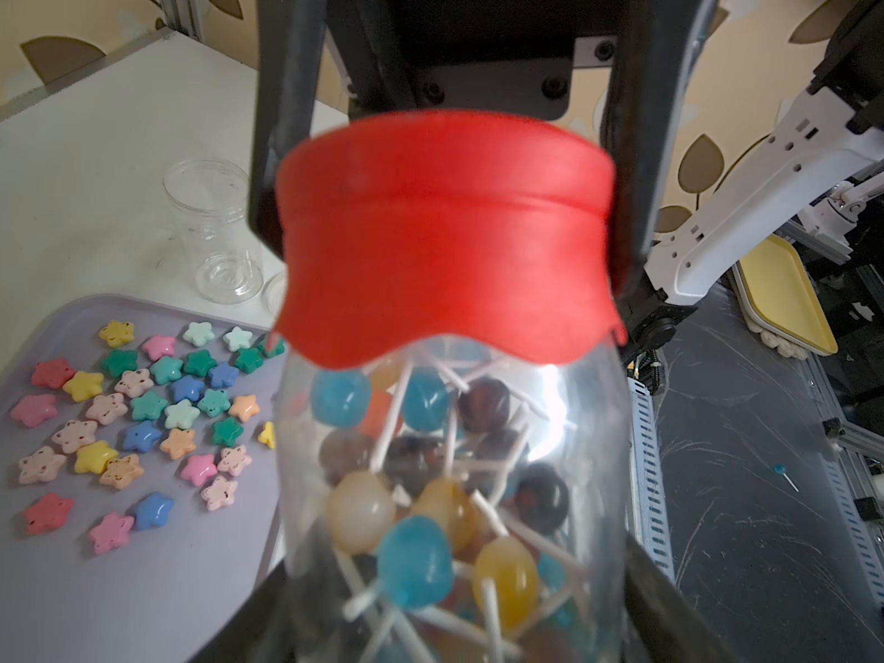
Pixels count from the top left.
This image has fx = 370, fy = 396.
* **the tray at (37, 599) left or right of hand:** Left.
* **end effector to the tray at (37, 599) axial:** 76 millimeters.
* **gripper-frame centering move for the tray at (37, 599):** Left: 276 millimeters and down: 162 millimeters.
